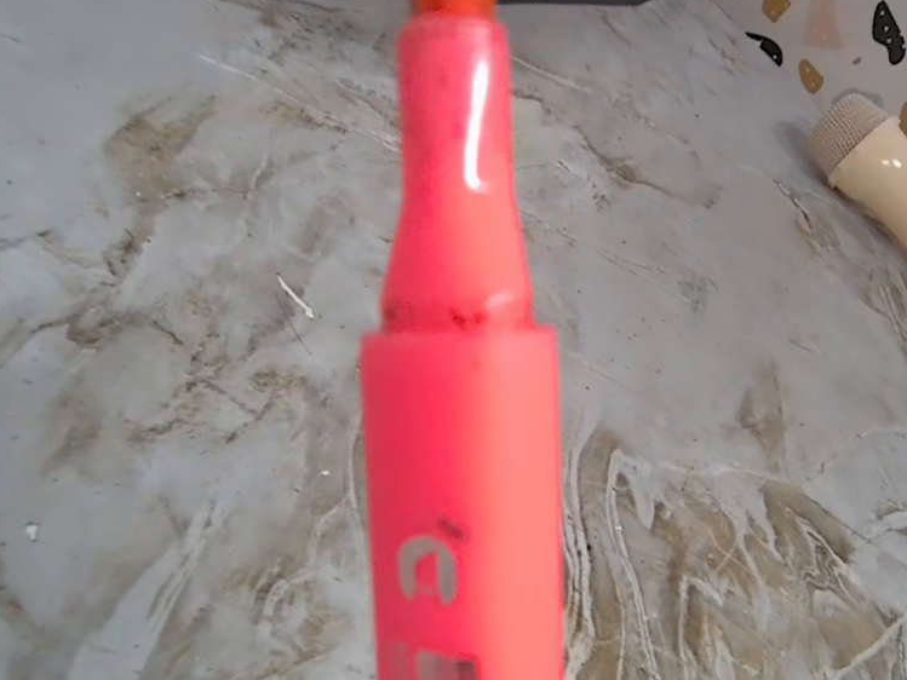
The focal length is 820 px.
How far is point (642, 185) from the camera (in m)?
0.419
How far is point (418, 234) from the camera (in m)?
0.059
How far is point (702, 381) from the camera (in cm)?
34.7
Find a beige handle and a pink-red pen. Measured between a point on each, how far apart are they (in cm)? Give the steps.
Beige handle: at (885, 180), depth ≈ 49.6 cm
Pink-red pen: at (457, 356), depth ≈ 5.7 cm
Gap across the image ≈ 28.1 cm
Depth gap = 49.6 - 5.7 = 43.9 cm
Straight-line distance = √(gap across the image² + depth gap²) = √(28.1² + 43.9²) = 52.1 cm
